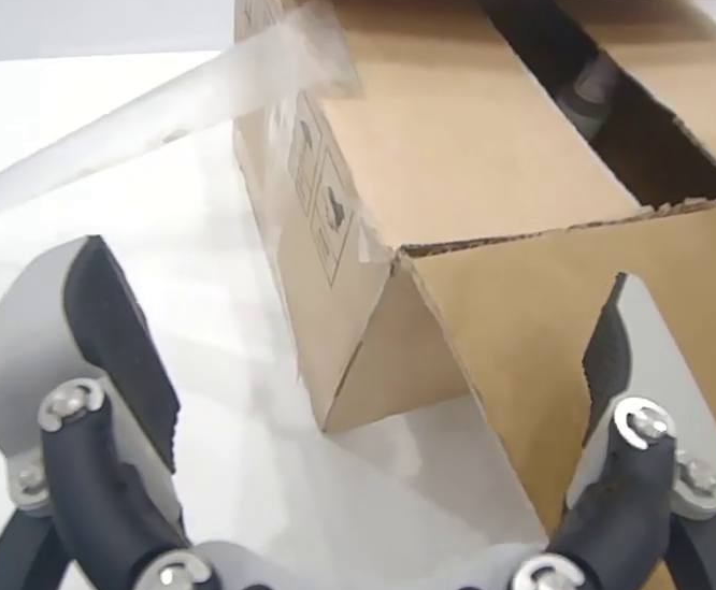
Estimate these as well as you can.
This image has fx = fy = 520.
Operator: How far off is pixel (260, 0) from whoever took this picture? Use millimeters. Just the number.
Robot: 242
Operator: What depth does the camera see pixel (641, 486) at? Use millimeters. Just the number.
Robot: 75
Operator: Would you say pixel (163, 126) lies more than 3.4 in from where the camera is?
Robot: yes
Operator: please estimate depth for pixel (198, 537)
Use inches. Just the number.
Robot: 9.6
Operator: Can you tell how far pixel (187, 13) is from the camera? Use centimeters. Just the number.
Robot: 152.3
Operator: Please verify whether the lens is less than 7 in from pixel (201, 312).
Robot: no
